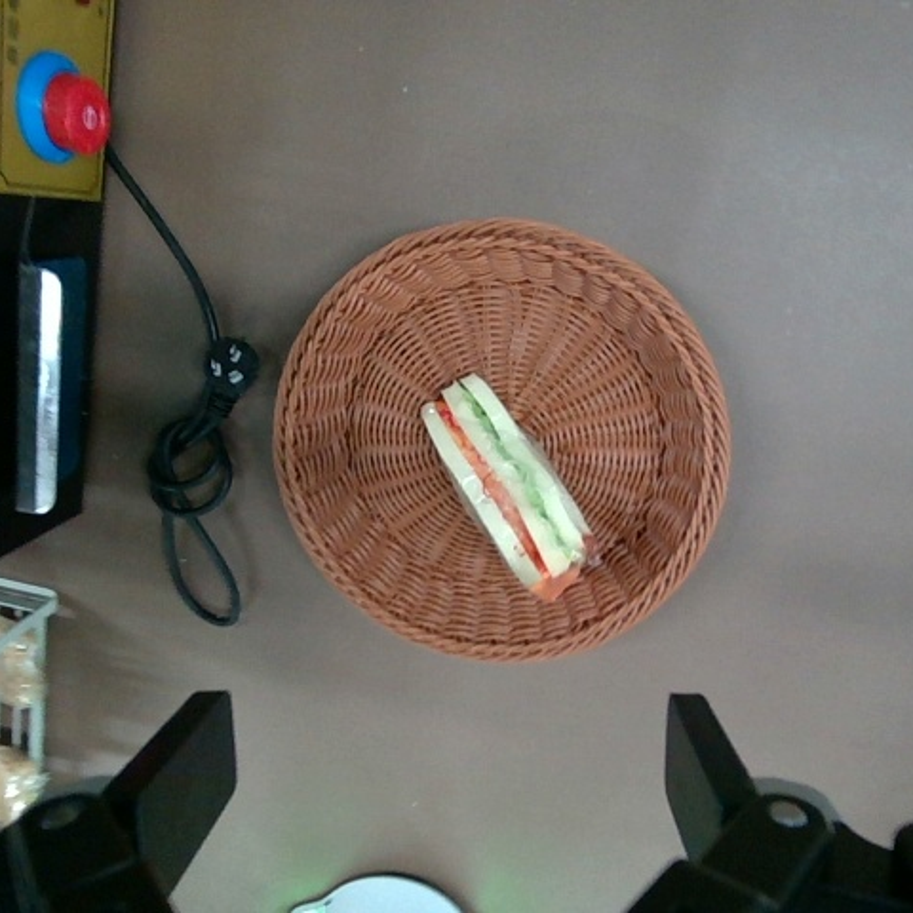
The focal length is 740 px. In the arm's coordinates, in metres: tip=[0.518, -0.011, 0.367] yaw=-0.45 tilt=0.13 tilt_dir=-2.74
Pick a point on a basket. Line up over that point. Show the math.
Basket: pixel (345, 324)
Going straight down, the gripper lands at: (535, 408)
Error right in the picture ≈ -0.120 m
Error up in the picture ≈ 0.059 m
Picture right, in the arm's axes = (cos(yaw), sin(yaw)) = (cos(-0.45), sin(-0.45)) = (0.900, -0.435)
Picture up, in the arm's axes = (-sin(yaw), cos(yaw)) = (0.435, 0.900)
Move = error right × picture right + error up × picture up = -0.120 × (0.900, -0.435) + 0.059 × (0.435, 0.900) = (-0.082, 0.105) m
New position = tip + move = (0.518, -0.011) + (-0.082, 0.105) = (0.436, 0.094) m
Length of the move = √((-0.082)² + 0.105²) = 0.133 m
Lined up to begin with (within 0.02 m)? 0.133 ≥ 0.02, so no
